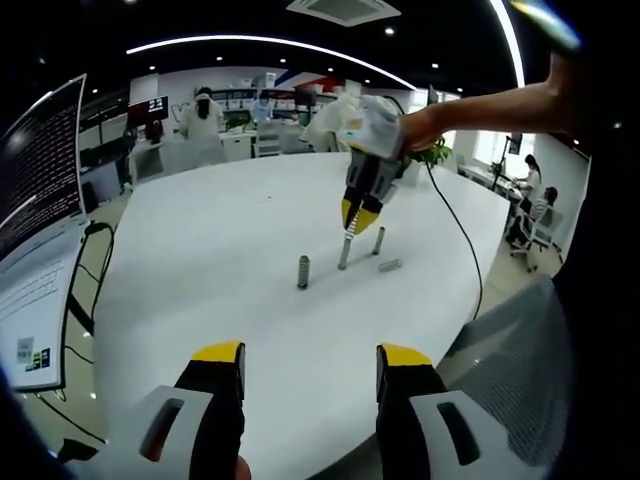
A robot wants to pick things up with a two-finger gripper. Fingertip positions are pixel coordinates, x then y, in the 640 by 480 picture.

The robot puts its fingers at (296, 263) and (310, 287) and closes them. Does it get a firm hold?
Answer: Yes

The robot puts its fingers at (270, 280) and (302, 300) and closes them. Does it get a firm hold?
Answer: No

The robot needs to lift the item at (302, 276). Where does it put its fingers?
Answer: [[284, 279], [320, 269]]

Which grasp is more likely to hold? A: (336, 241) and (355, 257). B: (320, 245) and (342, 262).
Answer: A

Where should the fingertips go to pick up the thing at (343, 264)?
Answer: [[336, 247], [356, 251]]

